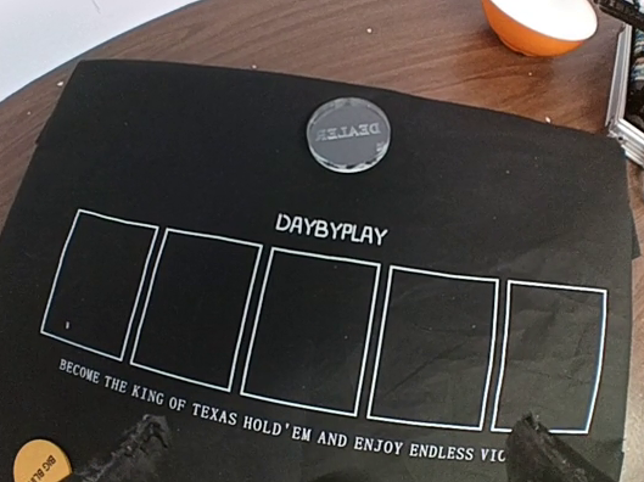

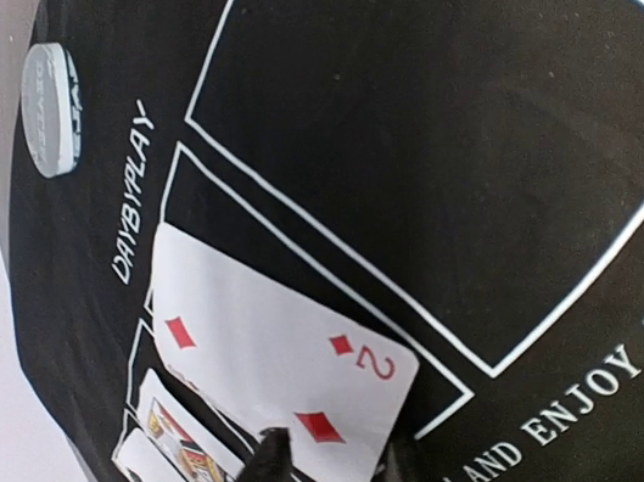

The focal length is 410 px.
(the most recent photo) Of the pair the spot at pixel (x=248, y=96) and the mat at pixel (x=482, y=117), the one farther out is the spot at pixel (x=248, y=96).
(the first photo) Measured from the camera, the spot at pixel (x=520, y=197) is 10.3 inches away.
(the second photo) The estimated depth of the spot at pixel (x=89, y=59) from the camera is 4.8 inches.
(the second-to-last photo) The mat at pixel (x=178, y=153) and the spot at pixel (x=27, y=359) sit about 7.6 inches from each other.
